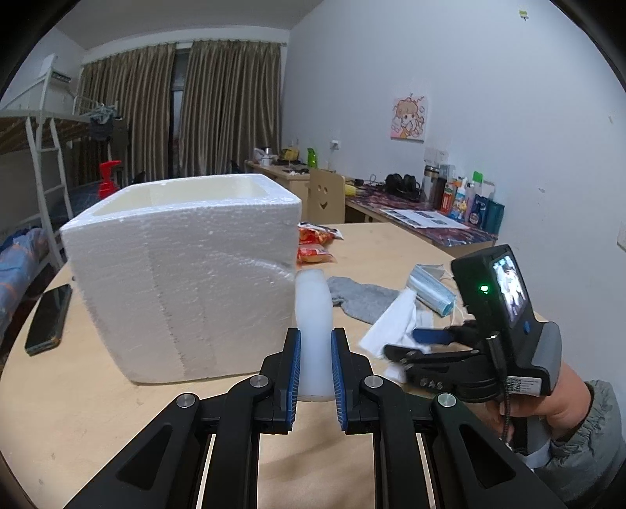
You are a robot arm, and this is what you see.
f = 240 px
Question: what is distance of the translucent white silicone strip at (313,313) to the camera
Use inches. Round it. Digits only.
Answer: 5

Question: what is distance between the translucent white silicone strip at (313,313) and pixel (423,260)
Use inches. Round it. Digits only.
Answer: 17

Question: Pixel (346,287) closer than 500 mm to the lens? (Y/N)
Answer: Y

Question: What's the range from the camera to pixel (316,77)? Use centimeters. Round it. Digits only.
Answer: 205

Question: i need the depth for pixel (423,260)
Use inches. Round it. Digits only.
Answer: 20

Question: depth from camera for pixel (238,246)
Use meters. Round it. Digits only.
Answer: 0.15

